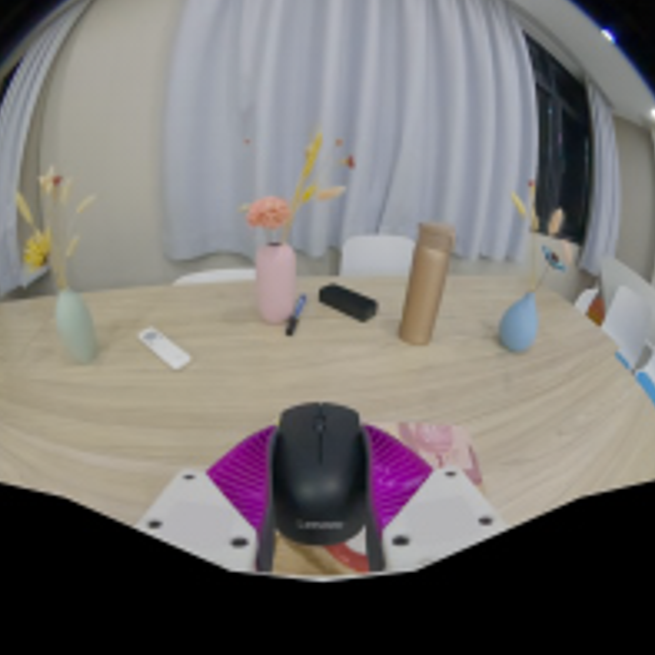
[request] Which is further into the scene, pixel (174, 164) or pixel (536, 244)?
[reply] pixel (536, 244)
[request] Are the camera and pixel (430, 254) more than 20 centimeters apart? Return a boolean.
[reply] True
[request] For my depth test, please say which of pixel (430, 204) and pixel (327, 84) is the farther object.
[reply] pixel (430, 204)
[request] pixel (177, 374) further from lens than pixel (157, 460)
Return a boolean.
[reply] True
